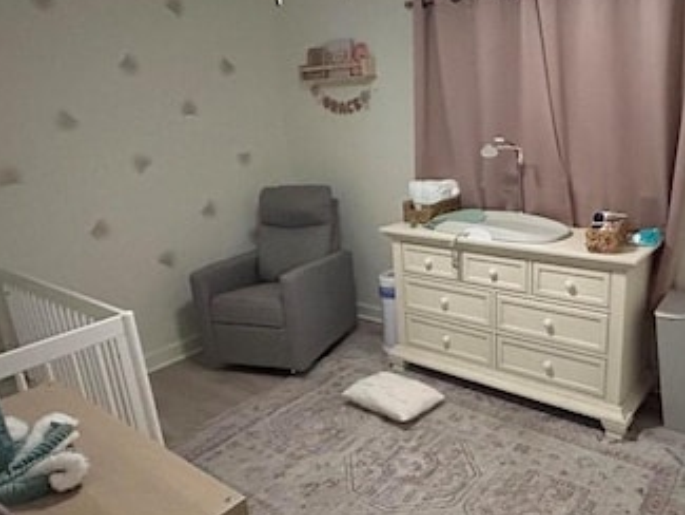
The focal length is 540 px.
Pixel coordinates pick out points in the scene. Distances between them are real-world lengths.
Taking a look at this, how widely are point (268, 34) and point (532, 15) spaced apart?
1918mm

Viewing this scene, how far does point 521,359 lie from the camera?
2439mm

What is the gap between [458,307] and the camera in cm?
262

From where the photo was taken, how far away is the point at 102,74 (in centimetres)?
311

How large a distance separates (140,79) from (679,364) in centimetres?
309

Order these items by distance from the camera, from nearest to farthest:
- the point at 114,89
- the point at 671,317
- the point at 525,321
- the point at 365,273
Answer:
the point at 671,317, the point at 525,321, the point at 114,89, the point at 365,273

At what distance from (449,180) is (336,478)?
1.60 meters

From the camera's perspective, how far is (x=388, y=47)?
3.15 metres

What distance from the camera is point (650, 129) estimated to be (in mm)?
2139

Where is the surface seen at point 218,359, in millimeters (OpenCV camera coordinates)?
(-664, 582, 3280)

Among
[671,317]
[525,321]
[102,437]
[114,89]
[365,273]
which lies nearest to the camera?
[102,437]

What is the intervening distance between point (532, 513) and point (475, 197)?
1601mm

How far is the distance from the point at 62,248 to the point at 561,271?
2.52m

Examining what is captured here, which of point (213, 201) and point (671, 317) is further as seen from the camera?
point (213, 201)

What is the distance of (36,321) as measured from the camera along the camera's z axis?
8.90 feet

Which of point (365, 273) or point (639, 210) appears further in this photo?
point (365, 273)

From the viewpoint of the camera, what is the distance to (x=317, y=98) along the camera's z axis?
3.64 meters

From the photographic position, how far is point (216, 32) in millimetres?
3492

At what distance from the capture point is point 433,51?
284cm

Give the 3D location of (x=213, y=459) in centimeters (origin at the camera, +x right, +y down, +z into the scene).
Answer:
(-52, 86, 247)

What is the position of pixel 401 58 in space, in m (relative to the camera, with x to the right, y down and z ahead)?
(0.37, -1.15, 3.11)

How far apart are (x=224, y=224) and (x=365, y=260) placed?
939 mm

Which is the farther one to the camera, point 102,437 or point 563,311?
point 563,311
